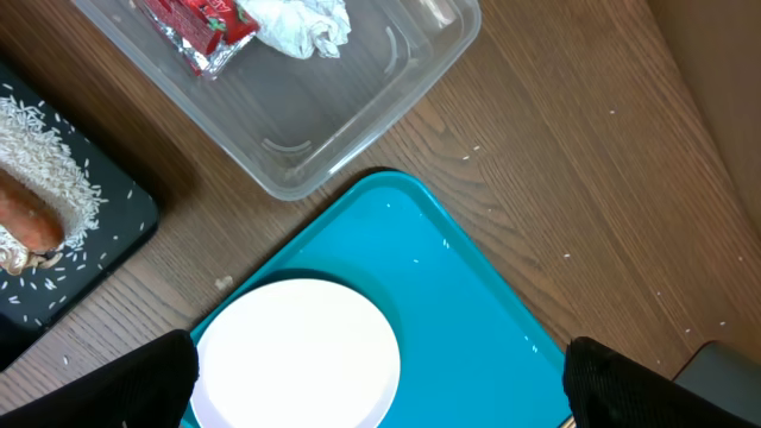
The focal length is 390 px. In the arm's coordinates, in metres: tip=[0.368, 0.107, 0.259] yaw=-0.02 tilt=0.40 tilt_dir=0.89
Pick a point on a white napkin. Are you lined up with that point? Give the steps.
White napkin: at (304, 24)
Going straight down, the gripper lands at: (307, 213)
Gap right in the image ≈ -0.002 m
Gap up in the image ≈ 0.144 m
Image right, in the arm's axes = (cos(yaw), sin(yaw)) = (cos(-0.02), sin(-0.02)) = (1.000, -0.020)
Image up, in the arm's axes = (-sin(yaw), cos(yaw)) = (0.020, 1.000)
Move = gap right × image right + gap up × image up = -0.002 × (1.000, -0.020) + 0.144 × (0.020, 1.000) = (0.001, 0.144) m
New position = tip + move = (0.368, 0.107) + (0.001, 0.144) = (0.369, 0.251) m
Distance to move = √(0.001² + 0.144²) = 0.144 m
Lined up (within 0.02 m)? 0.144 ≥ 0.02, so no
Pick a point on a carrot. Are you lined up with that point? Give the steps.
Carrot: at (30, 221)
Going straight down, the gripper lands at: (307, 213)
Gap right in the image ≈ -0.199 m
Gap up in the image ≈ 0.002 m
Image right, in the arm's axes = (cos(yaw), sin(yaw)) = (cos(-0.02), sin(-0.02)) = (1.000, -0.020)
Image up, in the arm's axes = (-sin(yaw), cos(yaw)) = (0.020, 1.000)
Move = gap right × image right + gap up × image up = -0.199 × (1.000, -0.020) + 0.002 × (0.020, 1.000) = (-0.199, 0.006) m
New position = tip + move = (0.368, 0.107) + (-0.199, 0.006) = (0.169, 0.113) m
Distance to move = √((-0.199)² + 0.006²) = 0.199 m
Lined up (within 0.02 m)? 0.199 ≥ 0.02, so no
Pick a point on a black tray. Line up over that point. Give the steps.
Black tray: at (127, 215)
Going straight down, the gripper lands at: (307, 213)
Gap right in the image ≈ -0.139 m
Gap up in the image ≈ 0.003 m
Image right, in the arm's axes = (cos(yaw), sin(yaw)) = (cos(-0.02), sin(-0.02)) = (1.000, -0.020)
Image up, in the arm's axes = (-sin(yaw), cos(yaw)) = (0.020, 1.000)
Move = gap right × image right + gap up × image up = -0.139 × (1.000, -0.020) + 0.003 × (0.020, 1.000) = (-0.139, 0.006) m
New position = tip + move = (0.368, 0.107) + (-0.139, 0.006) = (0.229, 0.113) m
Distance to move = √((-0.139)² + 0.006²) = 0.139 m
Already lined up (within 0.02 m)? 0.139 ≥ 0.02, so no
